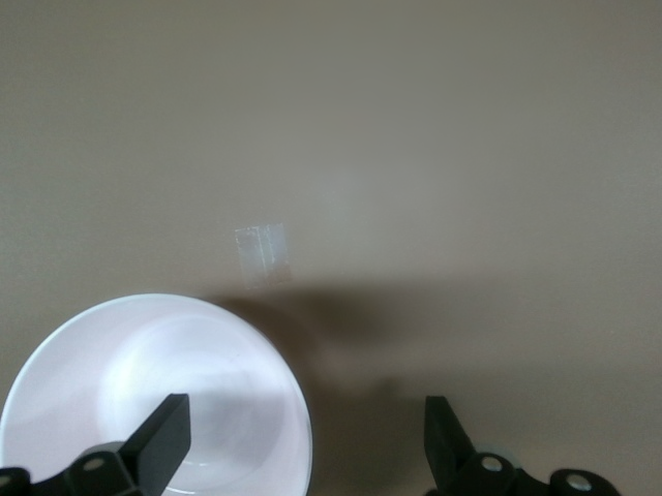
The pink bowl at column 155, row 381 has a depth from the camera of 194 millimeters.
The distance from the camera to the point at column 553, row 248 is 197 millimeters.
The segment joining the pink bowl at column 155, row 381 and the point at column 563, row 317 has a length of 202 millimeters.
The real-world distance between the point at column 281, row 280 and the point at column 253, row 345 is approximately 34 millimeters.
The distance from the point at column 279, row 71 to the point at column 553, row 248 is 162 millimeters.
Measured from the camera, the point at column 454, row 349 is 196 millimeters away.
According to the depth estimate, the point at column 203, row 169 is 198 millimeters from the camera.
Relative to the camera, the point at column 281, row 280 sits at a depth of 197 millimeters.
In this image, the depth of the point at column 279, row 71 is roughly 199 millimeters.
